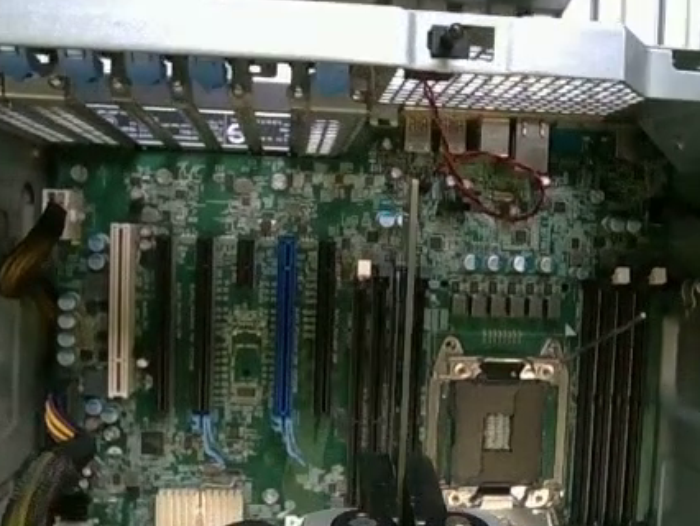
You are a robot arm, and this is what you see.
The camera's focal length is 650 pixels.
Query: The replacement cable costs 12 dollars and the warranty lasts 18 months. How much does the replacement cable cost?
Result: 12 dollars
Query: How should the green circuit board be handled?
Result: Switch off the power, discharge any static, and touch the board only by its edges.
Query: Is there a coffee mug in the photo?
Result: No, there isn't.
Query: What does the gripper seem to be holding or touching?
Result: A long, thin grey strip runs between its dark fingers, and it seems to be gripping that.
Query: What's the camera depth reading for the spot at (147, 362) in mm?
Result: 324 millimetres
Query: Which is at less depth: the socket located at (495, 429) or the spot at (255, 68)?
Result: the spot at (255, 68)
